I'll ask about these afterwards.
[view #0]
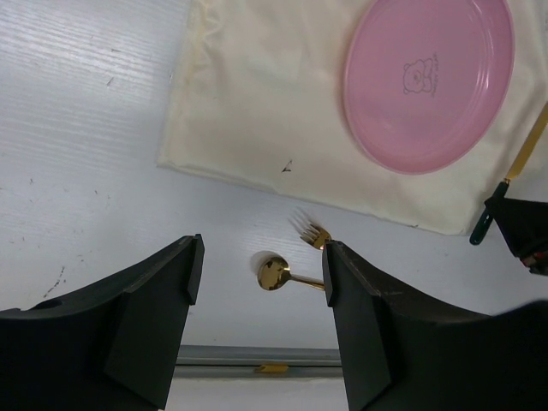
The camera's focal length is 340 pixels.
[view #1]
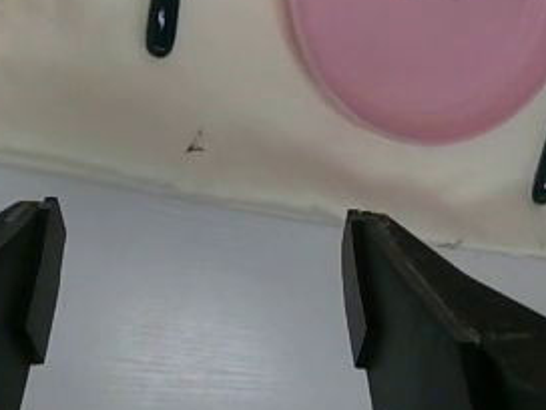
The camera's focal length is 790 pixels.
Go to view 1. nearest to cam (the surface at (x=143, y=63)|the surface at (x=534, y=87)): surface at (x=143, y=63)
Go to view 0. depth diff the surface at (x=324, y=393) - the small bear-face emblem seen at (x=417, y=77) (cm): 13.8
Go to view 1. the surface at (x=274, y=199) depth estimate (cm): 44.4
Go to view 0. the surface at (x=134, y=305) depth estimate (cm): 8.8
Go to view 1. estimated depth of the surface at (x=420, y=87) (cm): 46.4
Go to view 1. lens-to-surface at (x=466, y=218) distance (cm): 50.1
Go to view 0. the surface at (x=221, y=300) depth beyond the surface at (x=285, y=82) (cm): 7.2
